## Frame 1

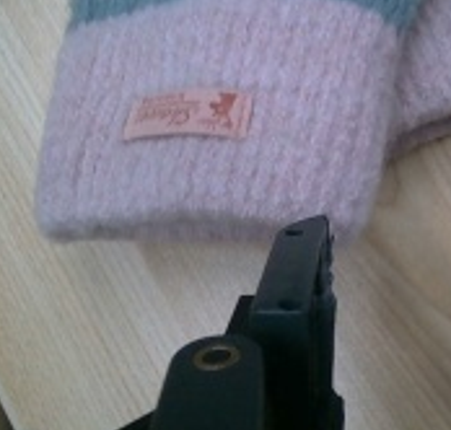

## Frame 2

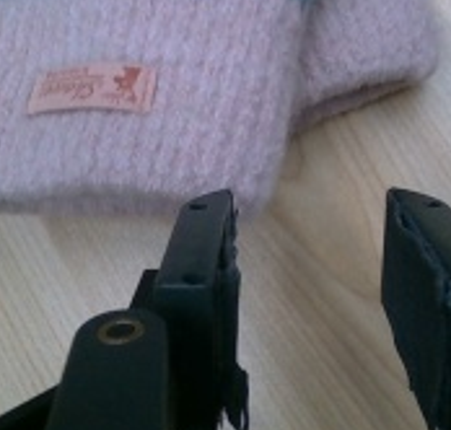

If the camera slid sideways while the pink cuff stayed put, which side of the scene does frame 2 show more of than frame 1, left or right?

Right

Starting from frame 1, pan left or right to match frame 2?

Right

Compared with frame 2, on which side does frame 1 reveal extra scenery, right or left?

Left

